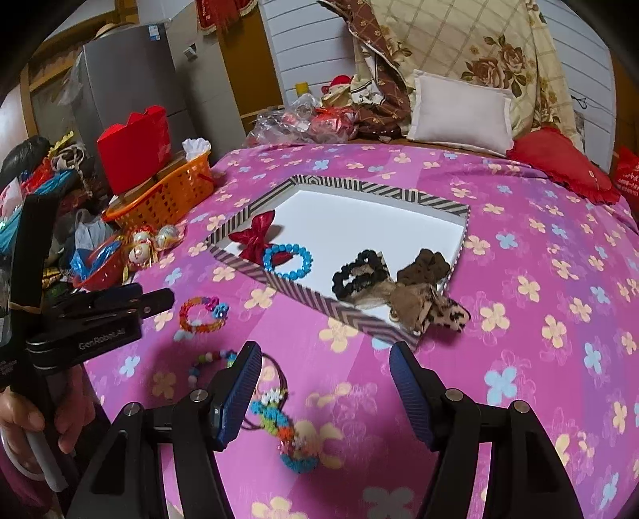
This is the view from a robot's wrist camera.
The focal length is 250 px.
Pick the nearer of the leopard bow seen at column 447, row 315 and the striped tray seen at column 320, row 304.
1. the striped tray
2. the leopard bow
2
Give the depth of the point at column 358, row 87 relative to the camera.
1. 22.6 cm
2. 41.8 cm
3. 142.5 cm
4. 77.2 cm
4
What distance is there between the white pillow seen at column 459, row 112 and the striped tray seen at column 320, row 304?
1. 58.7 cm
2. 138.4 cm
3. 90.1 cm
3
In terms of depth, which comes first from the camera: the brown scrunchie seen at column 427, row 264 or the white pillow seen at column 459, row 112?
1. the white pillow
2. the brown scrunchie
2
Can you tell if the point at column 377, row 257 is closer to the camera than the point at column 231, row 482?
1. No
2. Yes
1
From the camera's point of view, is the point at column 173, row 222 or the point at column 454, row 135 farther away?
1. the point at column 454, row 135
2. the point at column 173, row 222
1
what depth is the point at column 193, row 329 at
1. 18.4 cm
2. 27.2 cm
2
